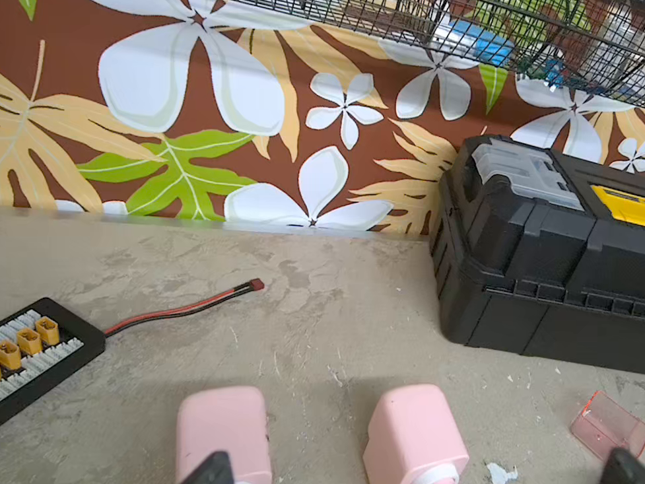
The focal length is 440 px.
please estimate depth for pixel [59, 11]
Options: 18.9 inches | 13.2 inches | 9.2 inches

18.9 inches

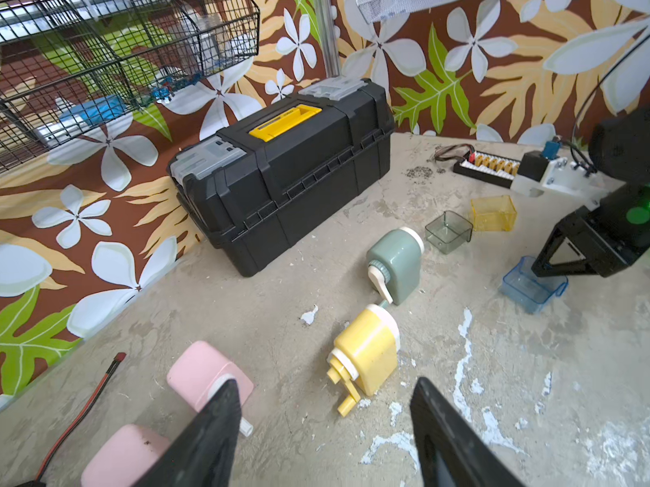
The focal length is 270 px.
please estimate depth for pixel [274, 272]
Options: 19.4 inches | 89.8 inches | 41.7 inches | 193.4 inches

19.4 inches

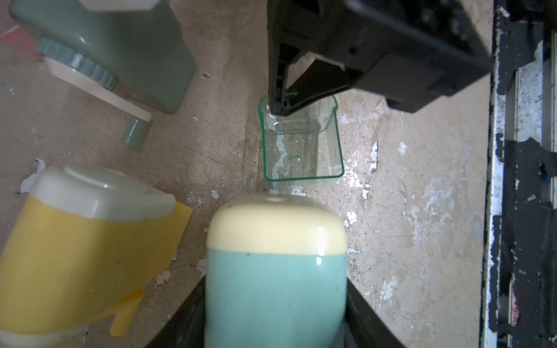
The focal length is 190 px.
please estimate depth for pixel [86, 33]
Options: 5.9 inches | 3.8 inches

3.8 inches

